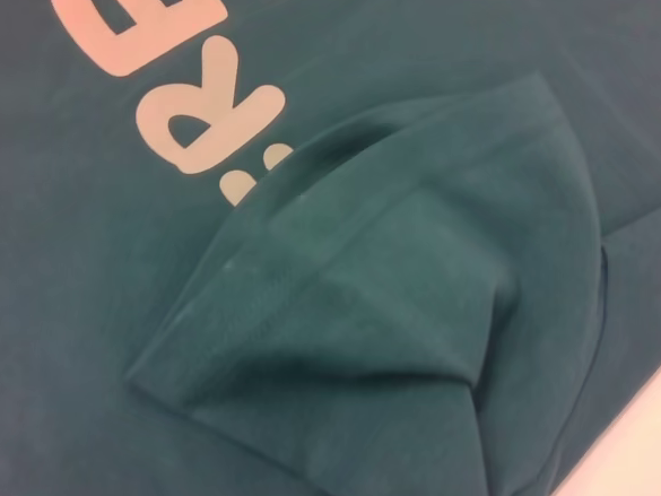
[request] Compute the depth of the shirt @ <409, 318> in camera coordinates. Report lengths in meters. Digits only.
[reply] 0.212
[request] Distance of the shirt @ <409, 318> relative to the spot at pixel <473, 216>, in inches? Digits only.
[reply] 2.1
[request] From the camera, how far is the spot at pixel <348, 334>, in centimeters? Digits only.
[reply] 20.3
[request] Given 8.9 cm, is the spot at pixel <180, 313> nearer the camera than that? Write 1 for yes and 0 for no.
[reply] 0
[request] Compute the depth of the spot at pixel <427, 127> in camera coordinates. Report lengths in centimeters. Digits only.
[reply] 24.8
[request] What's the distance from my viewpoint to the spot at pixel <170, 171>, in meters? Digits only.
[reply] 0.212
